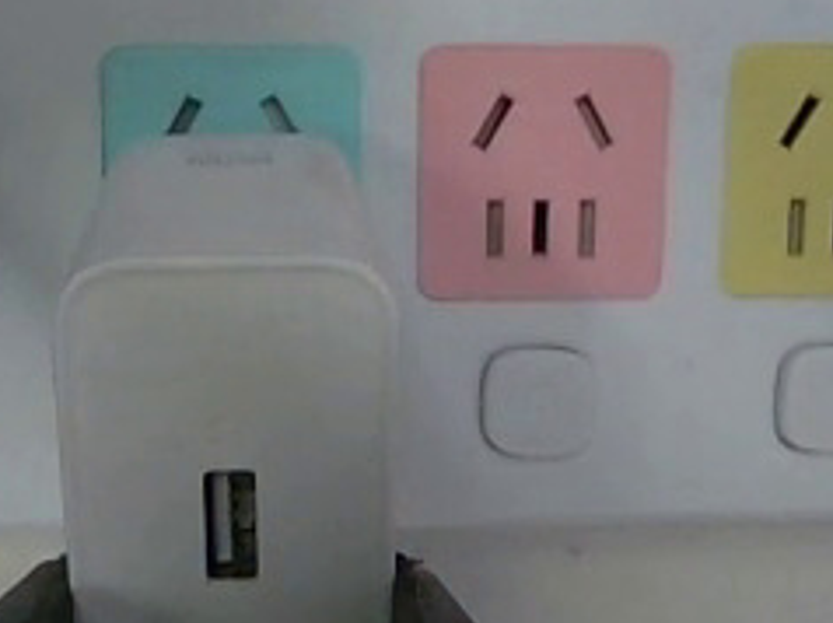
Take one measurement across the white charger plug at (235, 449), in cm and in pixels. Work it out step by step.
Actual span ≈ 3.1 cm
Opposite edges: (61, 449), (386, 449)
Span in the image = 386 - 61 = 325 px
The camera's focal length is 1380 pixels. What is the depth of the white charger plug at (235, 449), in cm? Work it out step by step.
Depth = focal length · actual span / span in the image = 1380 · 3.1 / 325 = 13.2 cm
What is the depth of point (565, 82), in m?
0.18
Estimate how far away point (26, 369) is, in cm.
18.8
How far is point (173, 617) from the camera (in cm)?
13.5
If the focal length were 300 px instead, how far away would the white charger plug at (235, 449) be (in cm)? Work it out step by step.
Depth = focal length · actual span / span in the image = 300 · 3.1 / 325 = 2.9 cm
